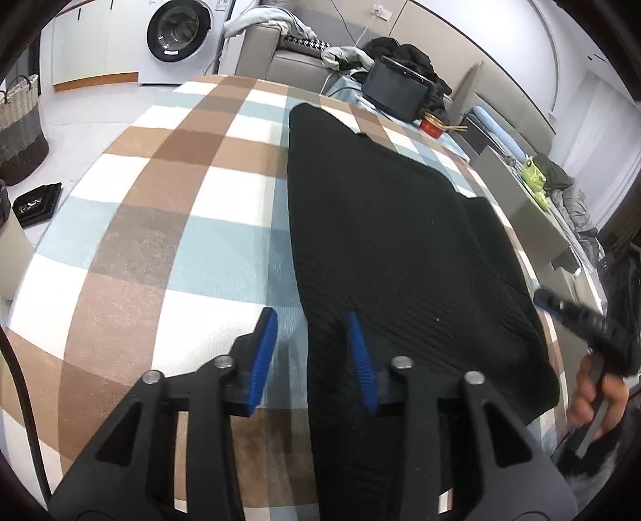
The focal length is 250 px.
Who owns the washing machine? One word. Unknown
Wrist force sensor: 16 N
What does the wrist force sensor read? 16 N
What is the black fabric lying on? A checkered tablecloth
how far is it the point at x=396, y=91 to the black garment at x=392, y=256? approx. 99.0 centimetres
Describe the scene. A dark piece of fabric lies on a table with a checkered cloth, with black and blue gripper jaws in front of it. A hand holding a black device is at the right. Behind the table are grey seating with items piled on it, a washing machine and white cabinets.
